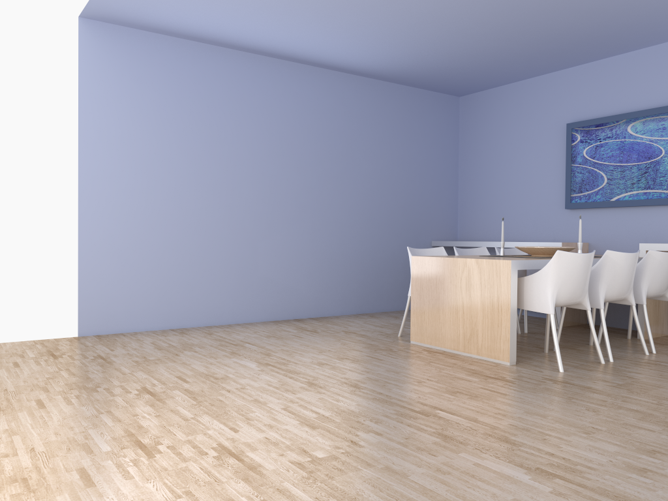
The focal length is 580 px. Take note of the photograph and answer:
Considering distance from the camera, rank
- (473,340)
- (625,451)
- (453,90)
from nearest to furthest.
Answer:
(625,451) < (473,340) < (453,90)

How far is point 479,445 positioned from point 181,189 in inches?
153

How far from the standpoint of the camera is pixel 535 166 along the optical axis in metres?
6.50

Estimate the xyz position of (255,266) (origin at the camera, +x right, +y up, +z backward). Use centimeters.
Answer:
(-79, -16, -585)

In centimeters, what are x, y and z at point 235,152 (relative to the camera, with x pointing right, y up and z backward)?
(-97, 96, -569)

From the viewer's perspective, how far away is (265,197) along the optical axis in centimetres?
589

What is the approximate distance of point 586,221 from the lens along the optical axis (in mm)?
5997

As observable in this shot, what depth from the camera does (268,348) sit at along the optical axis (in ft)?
14.6

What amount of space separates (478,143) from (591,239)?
1928 mm

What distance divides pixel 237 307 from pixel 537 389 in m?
3.23

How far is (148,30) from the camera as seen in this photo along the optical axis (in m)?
5.18

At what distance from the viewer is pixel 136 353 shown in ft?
13.9

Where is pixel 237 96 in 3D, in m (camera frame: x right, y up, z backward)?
(-0.95, 1.52, -5.69)

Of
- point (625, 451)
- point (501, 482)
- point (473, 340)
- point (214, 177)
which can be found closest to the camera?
point (501, 482)

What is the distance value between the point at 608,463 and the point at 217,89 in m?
4.65

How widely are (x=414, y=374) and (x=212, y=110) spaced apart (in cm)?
331

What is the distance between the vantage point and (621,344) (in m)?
4.82

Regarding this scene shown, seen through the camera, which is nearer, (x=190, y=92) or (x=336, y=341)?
(x=336, y=341)

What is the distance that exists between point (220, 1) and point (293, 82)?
1611mm

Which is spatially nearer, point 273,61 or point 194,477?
point 194,477

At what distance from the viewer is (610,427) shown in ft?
8.68

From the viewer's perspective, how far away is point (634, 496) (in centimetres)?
193

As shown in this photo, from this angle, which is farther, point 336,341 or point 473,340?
point 336,341
